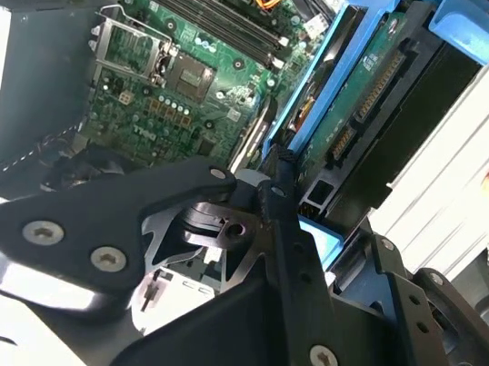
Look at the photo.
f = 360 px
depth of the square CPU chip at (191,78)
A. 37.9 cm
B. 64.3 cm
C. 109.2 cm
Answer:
A
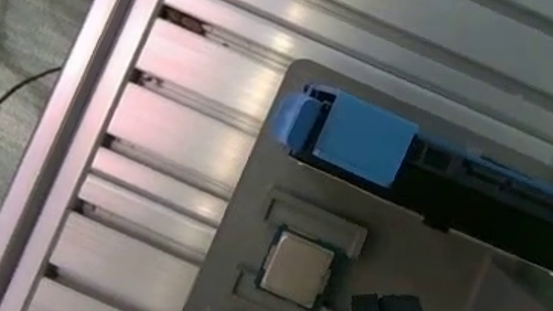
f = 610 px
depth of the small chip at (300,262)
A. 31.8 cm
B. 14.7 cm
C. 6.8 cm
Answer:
A
